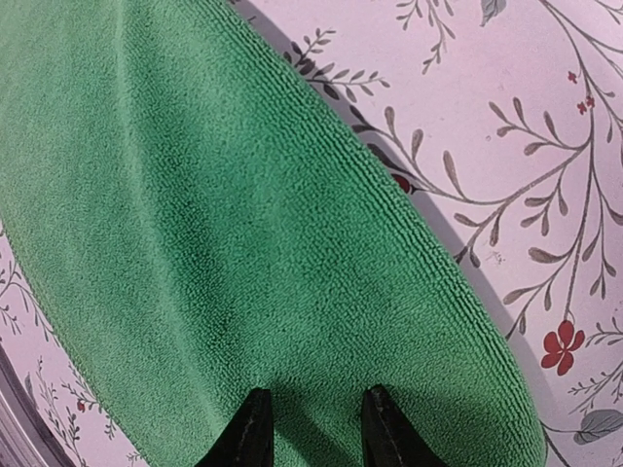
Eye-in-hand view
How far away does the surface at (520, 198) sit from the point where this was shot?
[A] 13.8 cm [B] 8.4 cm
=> B
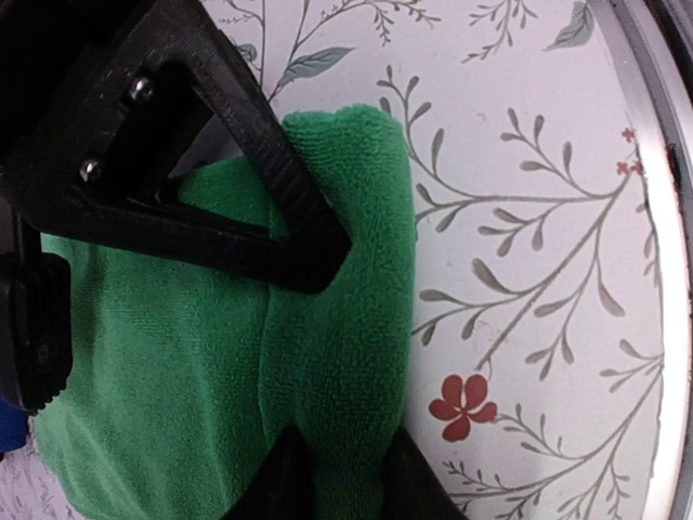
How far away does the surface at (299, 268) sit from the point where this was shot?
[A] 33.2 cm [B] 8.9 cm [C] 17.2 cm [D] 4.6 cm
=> B
